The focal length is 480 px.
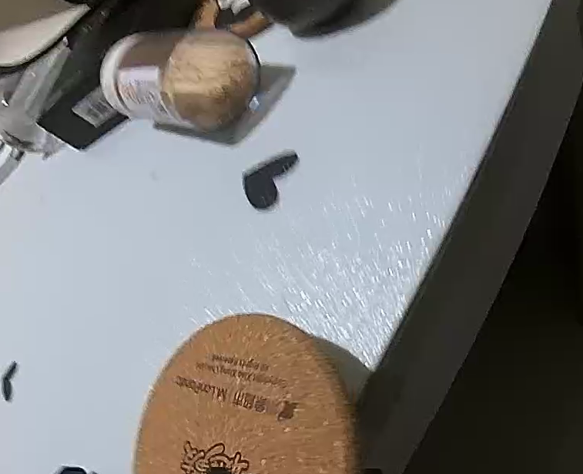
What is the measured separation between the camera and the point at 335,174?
171mm

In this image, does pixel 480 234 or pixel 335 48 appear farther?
pixel 335 48

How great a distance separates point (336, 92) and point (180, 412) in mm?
138

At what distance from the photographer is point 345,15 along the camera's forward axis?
0.219 meters

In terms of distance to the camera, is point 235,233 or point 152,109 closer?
point 235,233

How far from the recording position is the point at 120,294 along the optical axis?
0.703ft

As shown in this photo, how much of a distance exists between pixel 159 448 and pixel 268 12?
7.58 inches

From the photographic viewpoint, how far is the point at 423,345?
13.9cm

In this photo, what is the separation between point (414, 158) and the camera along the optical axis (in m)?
0.156

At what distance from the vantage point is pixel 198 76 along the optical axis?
0.196 meters

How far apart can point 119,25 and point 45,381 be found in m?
0.223

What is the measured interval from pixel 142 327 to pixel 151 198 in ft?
0.235

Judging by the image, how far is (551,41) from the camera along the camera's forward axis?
159 millimetres

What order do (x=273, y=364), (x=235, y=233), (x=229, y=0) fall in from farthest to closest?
1. (x=229, y=0)
2. (x=235, y=233)
3. (x=273, y=364)

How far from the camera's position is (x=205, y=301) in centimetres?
17.8

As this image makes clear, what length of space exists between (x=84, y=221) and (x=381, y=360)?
211mm

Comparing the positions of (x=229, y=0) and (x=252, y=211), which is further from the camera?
(x=229, y=0)

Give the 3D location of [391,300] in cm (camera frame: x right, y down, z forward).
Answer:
(2.9, 1.8, 13.6)

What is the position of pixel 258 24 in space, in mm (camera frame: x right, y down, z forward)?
(-18, -122, 249)

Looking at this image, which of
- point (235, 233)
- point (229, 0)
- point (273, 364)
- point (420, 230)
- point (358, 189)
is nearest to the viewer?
point (273, 364)

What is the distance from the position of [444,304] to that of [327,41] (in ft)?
0.459

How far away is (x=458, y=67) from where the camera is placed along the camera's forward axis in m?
0.165

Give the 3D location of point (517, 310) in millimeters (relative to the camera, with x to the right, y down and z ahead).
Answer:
(427, 121, 821)
